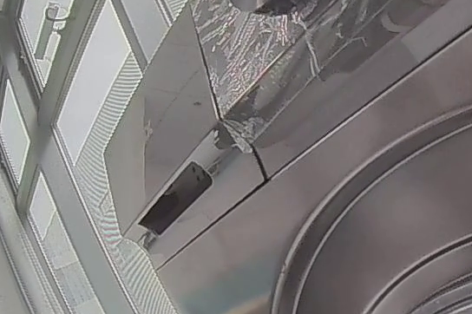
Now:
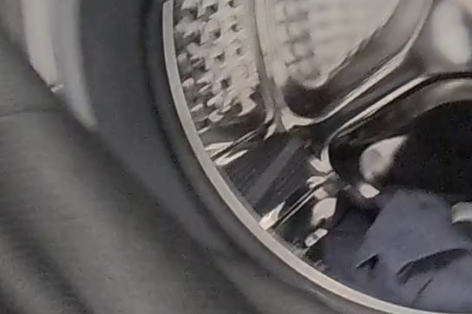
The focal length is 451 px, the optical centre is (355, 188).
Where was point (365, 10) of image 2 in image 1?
out of view
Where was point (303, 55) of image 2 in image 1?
out of view
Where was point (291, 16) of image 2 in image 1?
out of view
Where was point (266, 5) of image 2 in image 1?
hidden
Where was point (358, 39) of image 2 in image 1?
out of view
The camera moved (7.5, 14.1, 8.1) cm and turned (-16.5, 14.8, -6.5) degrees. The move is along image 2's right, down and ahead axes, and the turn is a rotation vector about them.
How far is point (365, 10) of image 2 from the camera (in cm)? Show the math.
In image 1: out of view, so can't triangulate
Depth ≈ 43.7 cm
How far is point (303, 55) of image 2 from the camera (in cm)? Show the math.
In image 1: out of view, so can't triangulate
Depth ≈ 50.8 cm
